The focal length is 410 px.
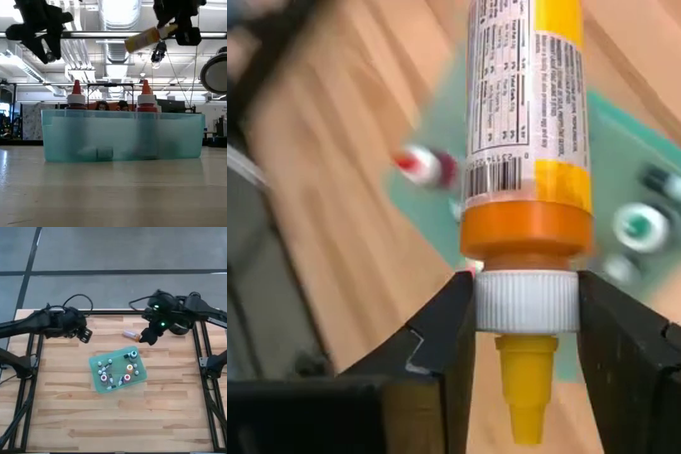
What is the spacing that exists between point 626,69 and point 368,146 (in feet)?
1.033

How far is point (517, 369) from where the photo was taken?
0.313 ft

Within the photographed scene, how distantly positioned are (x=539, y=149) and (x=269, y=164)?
0.640 meters

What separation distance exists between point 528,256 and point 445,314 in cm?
2.8

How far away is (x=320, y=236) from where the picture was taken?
1.889 feet

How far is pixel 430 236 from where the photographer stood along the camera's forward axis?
0.460 meters

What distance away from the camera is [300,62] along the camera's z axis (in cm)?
61.6

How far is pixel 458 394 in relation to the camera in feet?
0.245

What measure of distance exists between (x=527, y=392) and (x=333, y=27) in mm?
596

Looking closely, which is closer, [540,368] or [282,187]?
[540,368]

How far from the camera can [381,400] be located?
3.6 cm

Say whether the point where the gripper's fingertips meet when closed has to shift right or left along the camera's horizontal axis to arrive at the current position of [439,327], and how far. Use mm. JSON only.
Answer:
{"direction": "left", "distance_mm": 24}

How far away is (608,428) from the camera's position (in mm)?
83

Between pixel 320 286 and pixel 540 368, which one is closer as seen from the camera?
pixel 540 368

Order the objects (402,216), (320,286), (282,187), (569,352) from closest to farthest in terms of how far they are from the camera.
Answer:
(569,352) < (402,216) < (320,286) < (282,187)

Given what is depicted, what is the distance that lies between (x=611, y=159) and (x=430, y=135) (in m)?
0.205

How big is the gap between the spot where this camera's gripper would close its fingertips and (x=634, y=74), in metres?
0.297

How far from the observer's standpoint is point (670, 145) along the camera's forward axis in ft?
1.029

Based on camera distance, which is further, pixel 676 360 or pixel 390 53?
pixel 390 53

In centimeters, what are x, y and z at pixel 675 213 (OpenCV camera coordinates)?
(17.6, -1.1, 31.0)

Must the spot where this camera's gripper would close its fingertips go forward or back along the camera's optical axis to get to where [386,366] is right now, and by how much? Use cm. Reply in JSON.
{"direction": "back", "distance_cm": 4.6}

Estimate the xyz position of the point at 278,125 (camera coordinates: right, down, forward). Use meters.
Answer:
(-0.263, -0.153, 0.646)

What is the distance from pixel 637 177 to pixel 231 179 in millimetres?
664

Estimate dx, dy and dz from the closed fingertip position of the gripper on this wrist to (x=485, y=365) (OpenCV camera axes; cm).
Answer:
(1.1, 12.2, 30.8)

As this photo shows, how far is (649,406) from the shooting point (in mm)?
66

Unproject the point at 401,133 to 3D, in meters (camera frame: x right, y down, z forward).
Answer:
(-0.060, -0.110, 0.490)

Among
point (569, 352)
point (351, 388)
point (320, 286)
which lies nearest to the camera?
point (351, 388)
